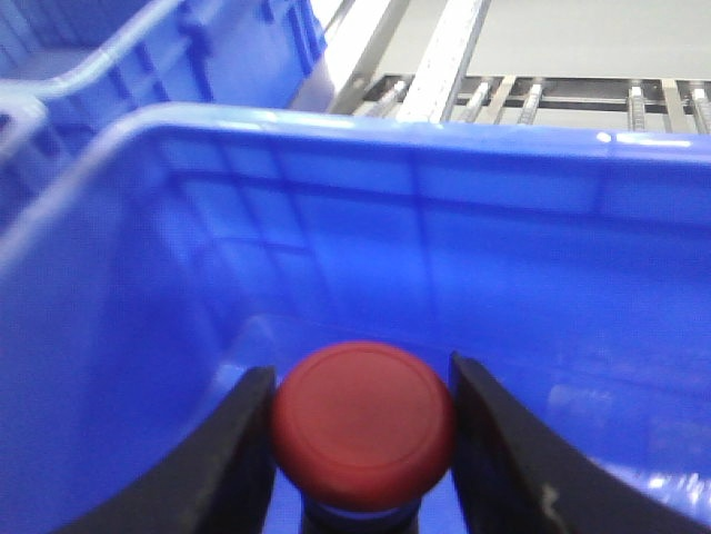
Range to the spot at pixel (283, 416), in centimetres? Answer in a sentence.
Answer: From the lens, the spot at pixel (283, 416) is about 9.5 centimetres away.
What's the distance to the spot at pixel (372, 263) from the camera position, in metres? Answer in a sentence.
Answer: The depth of the spot at pixel (372, 263) is 0.274 metres.
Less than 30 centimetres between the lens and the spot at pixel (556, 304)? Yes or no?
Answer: yes
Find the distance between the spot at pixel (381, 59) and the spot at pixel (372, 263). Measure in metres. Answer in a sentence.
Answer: A string stretched from the spot at pixel (381, 59) to the spot at pixel (372, 263) would measure 0.373 metres.
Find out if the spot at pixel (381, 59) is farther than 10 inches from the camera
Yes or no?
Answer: yes
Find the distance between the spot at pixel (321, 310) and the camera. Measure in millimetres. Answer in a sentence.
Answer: Looking through the camera, the spot at pixel (321, 310) is about 328 millimetres away.
